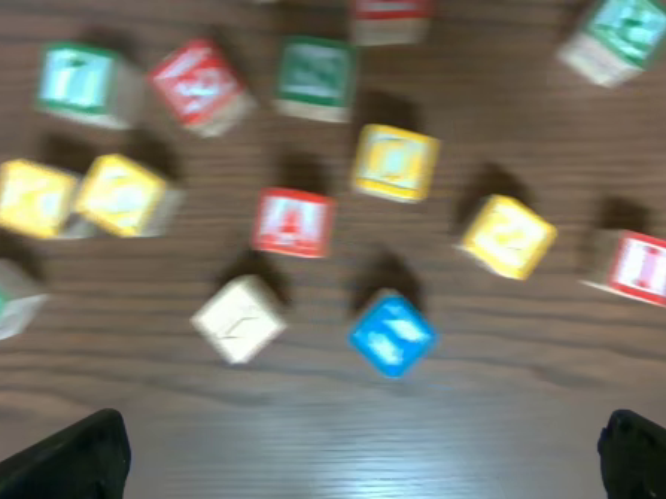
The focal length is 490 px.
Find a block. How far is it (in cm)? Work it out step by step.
Position in the image: (239, 320)
Endpoints: (218, 292), (264, 344)
Size in the image = √((264 − 218)² + (344 − 292)²) = 69 px
True size ≈ 3.3 cm
Distance from the camera = focal length × true size / size in the image = 490 × 3.3 / 69 = 23.4 cm
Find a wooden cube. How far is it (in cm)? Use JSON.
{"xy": [318, 66], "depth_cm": 21.9}
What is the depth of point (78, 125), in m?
0.248
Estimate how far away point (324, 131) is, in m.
0.251
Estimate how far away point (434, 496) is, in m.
0.267
